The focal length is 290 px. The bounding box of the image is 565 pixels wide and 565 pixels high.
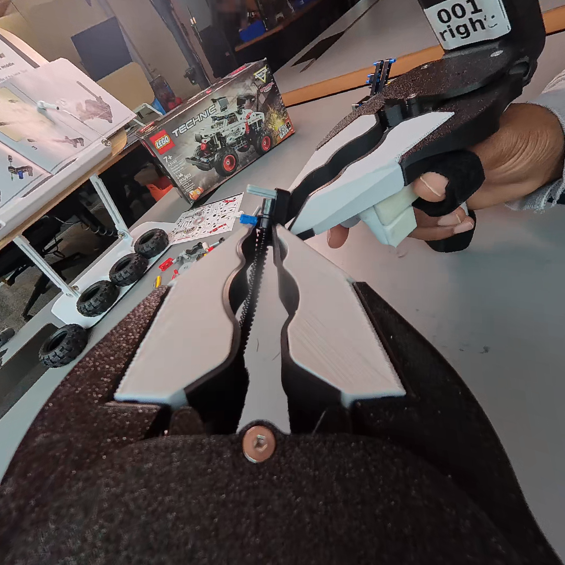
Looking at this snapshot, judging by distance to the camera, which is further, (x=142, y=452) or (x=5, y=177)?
(x=5, y=177)

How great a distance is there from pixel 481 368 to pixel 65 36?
480.5cm

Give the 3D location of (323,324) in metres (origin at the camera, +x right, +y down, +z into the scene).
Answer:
(0.012, 0.011, 0.083)

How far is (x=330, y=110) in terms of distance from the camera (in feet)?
1.915

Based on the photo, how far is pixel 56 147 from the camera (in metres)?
0.363

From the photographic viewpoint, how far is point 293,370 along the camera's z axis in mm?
76

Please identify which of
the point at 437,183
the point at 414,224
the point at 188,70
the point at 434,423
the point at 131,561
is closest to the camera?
the point at 131,561

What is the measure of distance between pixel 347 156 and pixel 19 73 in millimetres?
499

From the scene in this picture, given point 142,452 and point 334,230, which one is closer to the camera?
point 142,452

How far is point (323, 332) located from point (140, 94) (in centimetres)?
222.5

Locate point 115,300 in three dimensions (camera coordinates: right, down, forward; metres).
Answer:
(-0.239, 0.023, 0.409)

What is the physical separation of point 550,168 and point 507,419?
0.509 feet

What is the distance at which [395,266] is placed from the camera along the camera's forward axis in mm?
268

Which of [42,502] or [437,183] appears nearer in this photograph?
[42,502]

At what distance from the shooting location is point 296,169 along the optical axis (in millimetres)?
470

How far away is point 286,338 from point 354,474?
36 mm

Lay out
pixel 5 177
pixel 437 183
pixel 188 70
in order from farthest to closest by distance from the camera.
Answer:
pixel 188 70, pixel 5 177, pixel 437 183

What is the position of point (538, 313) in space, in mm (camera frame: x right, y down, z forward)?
(169, 19, 199)

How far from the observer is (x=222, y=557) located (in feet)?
0.140

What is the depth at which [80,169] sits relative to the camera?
37.2 centimetres

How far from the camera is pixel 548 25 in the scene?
0.423 meters

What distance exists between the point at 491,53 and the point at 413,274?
15.7cm

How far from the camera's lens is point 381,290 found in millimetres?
257
